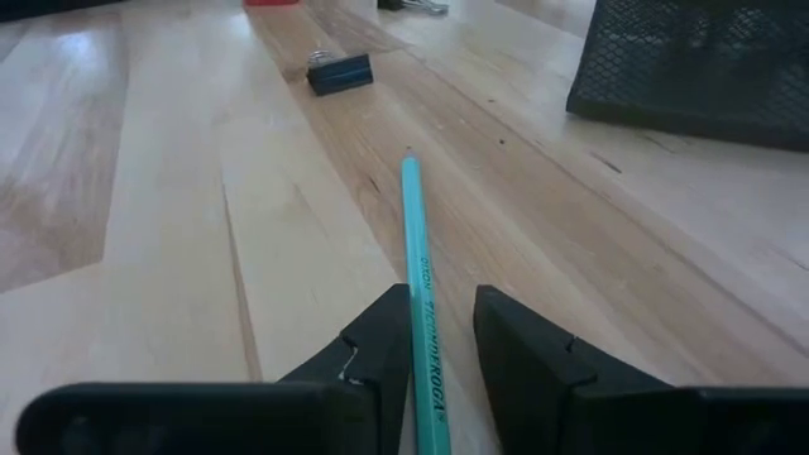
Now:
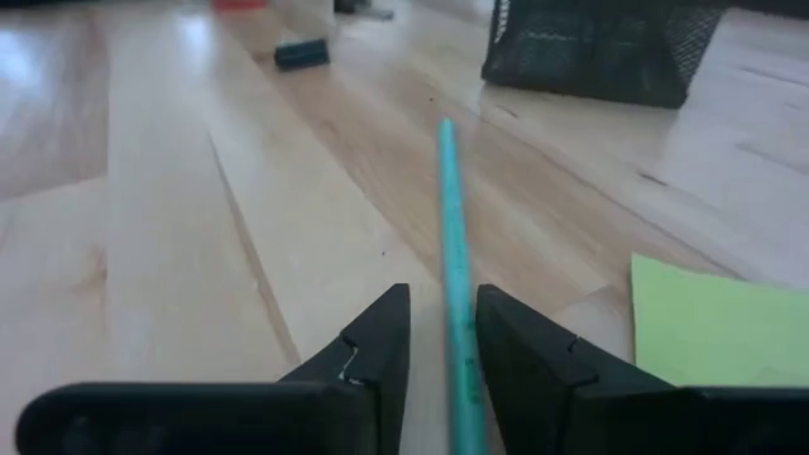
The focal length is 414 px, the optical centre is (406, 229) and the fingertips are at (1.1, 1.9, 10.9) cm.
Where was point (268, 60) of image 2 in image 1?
[301, 79]
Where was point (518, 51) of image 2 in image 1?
[613, 73]
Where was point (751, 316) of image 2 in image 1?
out of view
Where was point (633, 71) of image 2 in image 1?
[761, 99]
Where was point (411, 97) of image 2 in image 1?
[471, 135]
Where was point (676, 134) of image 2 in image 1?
out of view
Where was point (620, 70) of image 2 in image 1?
[742, 97]
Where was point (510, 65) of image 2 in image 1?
[602, 93]
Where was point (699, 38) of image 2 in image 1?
out of view
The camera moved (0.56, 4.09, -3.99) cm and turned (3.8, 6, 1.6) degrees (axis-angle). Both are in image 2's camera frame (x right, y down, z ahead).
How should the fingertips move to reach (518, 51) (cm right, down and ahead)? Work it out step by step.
Match in image 1: (613, 73)
Lens distortion: small
With the camera's turn undone = (613, 73) rotated by (-3.8, -6, -1.6) degrees = (554, 105)
Shift in y = 105 − 51 = 54 px
Pixels from centre = 105 − 229 = -124 px
Depth = (focal length × move down − pixels from centre × move ahead) / shift = (414 × 4.09 − (-124) × (-3.99)) / 54 = (1693.26 − 494.76) / 54 = 1198.5 / 54 = 22.2 cm
Right of the camera = (x − centre x) × depth / focal length = (518 − 406) × 22.2 / 414 = 6.0 cm
Down from the camera = (y − centre y) × depth / focal length = (51 − 229) × 22.2 / 414 = -9.5 cm
From the fingertips = (right, down, depth) − fingertips = (6.0, -9.5, 22.2) − (1.1, 1.9, 10.9) = (4.9, -11.4, 11.3) cm
Is that point where the fingertips would close? no
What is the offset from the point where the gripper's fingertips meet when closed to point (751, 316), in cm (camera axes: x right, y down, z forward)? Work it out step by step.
Match in image 1: out of view, so can't triangulate
Estimated depth ≈ 10.9 cm
Right of the camera = (x − centre x) × depth / focal length = (751 − 406) × 10.9 / 414 = 9.1 cm
Down from the camera = (y − centre y) × depth / focal length = (316 − 229) × 10.9 / 414 = 2.3 cm
From the fingertips = (right, down, depth) − fingertips = (9.1, 2.3, 10.9) − (1.1, 1.9, 10.9) = (8.0, 0.4, 0.0) cm
Is that point where the fingertips would close? no
